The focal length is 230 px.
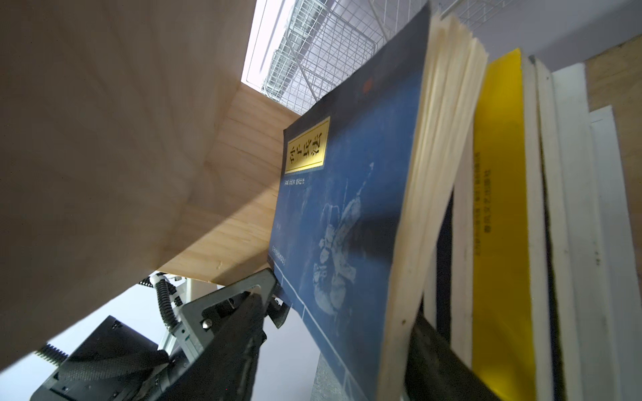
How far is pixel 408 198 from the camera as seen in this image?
72 mm

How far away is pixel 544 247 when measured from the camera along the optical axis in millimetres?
103

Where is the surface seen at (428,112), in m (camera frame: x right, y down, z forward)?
(0.033, -0.024, 0.071)

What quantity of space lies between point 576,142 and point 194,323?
27.1 cm

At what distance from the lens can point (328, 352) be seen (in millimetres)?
94

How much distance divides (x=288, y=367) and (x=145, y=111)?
0.71 metres

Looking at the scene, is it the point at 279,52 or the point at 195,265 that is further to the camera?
the point at 279,52

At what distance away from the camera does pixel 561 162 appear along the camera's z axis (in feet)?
0.38

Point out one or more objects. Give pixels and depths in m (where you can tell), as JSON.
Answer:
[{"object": "yellow book", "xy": [500, 209]}, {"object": "navy book", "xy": [347, 209], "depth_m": 0.104}]

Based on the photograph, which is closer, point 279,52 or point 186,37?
point 186,37

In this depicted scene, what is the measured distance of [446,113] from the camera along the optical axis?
0.236ft

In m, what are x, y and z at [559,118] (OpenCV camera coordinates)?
(0.125, -0.037, 0.119)

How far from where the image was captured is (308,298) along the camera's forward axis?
12.4 centimetres

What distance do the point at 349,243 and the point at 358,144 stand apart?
0.04m

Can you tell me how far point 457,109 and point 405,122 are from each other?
16mm

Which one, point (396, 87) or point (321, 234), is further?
point (321, 234)

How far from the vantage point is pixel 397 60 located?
0.278ft

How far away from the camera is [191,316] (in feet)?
0.60
